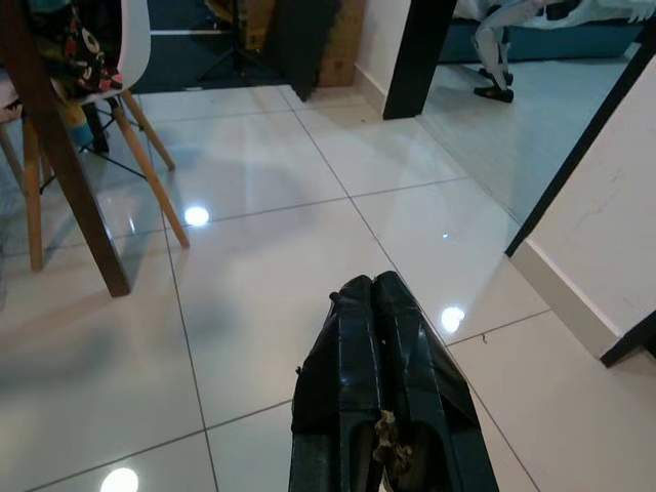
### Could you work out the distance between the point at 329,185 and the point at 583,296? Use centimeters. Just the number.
76.6

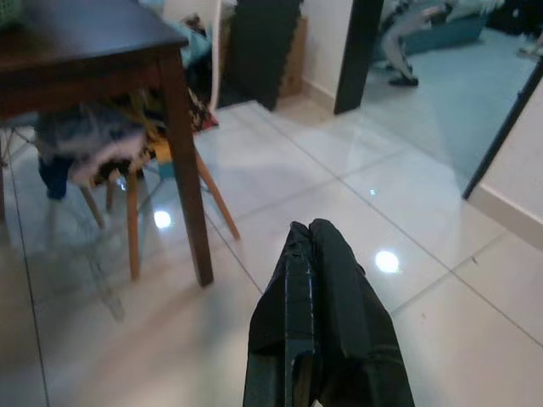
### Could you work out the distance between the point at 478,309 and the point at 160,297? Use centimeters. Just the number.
92.0

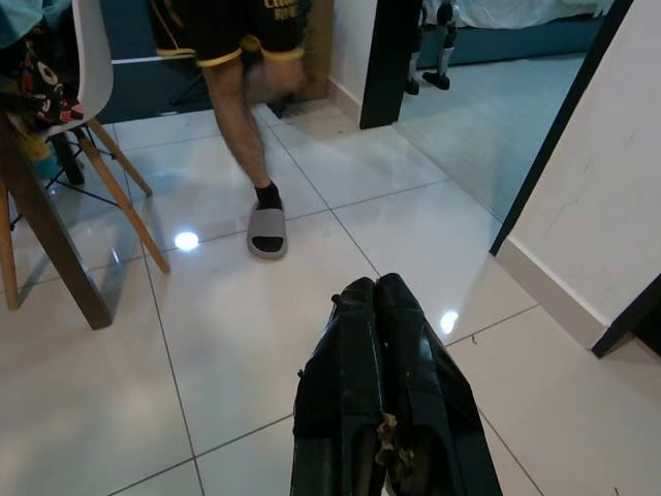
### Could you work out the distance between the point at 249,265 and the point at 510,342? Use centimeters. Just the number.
68.9

